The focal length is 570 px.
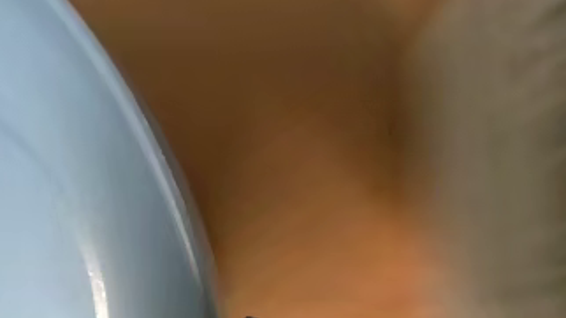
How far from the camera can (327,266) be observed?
0.774 feet

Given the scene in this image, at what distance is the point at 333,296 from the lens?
0.766ft

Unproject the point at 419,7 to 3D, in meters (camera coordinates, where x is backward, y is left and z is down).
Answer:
(-0.259, -0.059, -0.066)

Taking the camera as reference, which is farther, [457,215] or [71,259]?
[457,215]

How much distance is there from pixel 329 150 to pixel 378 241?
1.68 inches

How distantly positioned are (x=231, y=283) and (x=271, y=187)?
4.4cm

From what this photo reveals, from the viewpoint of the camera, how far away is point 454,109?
9.81 inches

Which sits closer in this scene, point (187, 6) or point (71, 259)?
point (71, 259)

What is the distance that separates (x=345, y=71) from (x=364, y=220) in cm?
6.5

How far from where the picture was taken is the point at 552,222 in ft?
0.78

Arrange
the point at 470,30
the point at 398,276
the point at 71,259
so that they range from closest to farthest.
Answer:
the point at 71,259 < the point at 398,276 < the point at 470,30

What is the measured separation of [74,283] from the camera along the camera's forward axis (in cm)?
13.1

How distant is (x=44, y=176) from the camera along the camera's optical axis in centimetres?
13.0

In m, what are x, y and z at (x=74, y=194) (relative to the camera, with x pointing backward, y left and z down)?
(-0.130, 0.049, 0.008)

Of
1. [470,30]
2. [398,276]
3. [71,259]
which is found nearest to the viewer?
[71,259]

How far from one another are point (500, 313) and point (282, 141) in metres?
0.11

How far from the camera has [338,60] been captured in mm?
254

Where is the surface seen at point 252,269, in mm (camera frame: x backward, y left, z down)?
(-235, 13, 46)

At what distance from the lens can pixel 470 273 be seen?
23.5 cm

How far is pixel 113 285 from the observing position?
0.13m

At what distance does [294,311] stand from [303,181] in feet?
0.17

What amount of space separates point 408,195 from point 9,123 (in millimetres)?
164

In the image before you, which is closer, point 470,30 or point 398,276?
point 398,276
